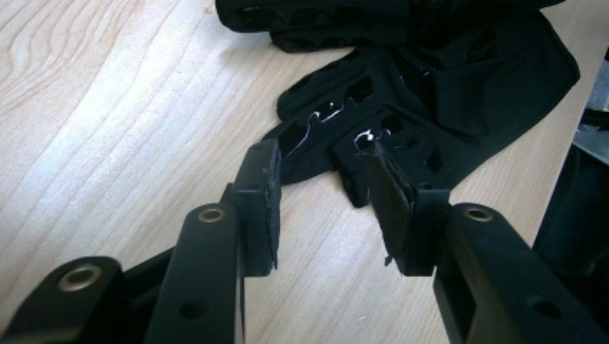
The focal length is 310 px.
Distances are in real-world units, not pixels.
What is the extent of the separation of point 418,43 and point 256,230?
6.29 inches

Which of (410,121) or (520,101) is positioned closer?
(410,121)

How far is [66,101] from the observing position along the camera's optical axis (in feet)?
0.471

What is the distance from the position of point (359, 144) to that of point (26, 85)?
158mm

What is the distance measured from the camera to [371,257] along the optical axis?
0.160 m

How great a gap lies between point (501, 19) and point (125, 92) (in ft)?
0.733

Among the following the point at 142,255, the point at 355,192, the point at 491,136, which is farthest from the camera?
the point at 491,136

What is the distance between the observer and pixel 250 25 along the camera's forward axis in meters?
0.155

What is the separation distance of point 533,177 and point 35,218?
26.9 centimetres

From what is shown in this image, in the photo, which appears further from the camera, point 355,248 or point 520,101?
point 520,101

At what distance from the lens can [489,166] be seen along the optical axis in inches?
7.49

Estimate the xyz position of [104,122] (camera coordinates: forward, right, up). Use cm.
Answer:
(14.5, -9.4, 2.3)

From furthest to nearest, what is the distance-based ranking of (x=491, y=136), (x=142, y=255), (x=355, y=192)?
(x=491, y=136)
(x=355, y=192)
(x=142, y=255)

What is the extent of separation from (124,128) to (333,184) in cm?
10.6

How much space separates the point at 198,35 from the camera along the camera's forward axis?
0.167 m

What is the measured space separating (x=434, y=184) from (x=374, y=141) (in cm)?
8.5

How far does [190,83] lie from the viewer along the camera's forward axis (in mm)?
160

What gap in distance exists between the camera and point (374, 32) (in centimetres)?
17.5

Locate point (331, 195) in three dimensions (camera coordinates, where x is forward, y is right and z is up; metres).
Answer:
(0.163, 0.015, -0.013)

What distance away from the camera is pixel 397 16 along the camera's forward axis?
0.169 metres

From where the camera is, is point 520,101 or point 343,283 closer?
point 343,283

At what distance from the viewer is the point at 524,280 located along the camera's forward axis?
5.5 centimetres

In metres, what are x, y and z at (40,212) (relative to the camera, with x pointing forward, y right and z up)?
(0.131, -0.111, -0.018)
